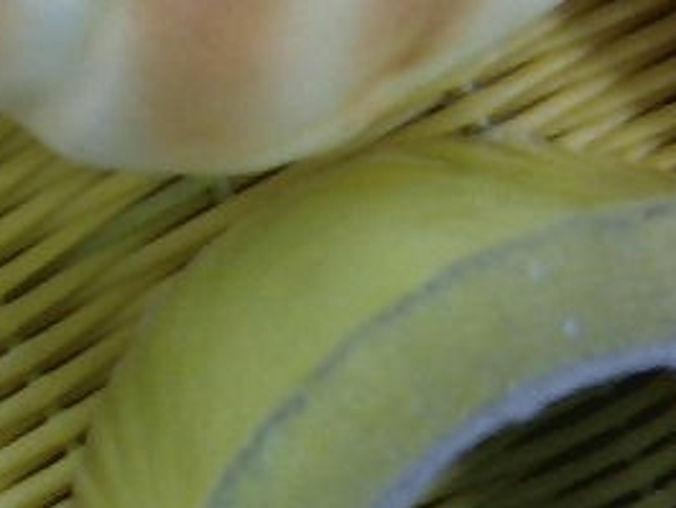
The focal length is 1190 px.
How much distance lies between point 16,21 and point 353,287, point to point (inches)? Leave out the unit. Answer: 1.7
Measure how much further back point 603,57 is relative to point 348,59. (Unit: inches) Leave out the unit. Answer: 2.0
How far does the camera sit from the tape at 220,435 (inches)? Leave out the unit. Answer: 4.7
